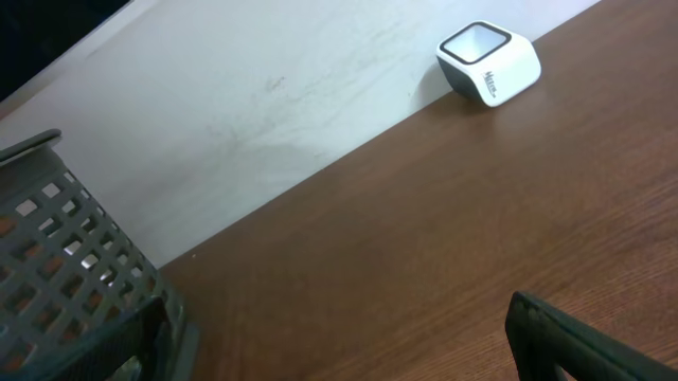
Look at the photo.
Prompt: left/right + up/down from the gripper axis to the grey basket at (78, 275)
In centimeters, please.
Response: 24.3 centimeters to the left, 13.8 centimeters down

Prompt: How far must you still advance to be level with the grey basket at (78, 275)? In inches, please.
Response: About 7.0 inches

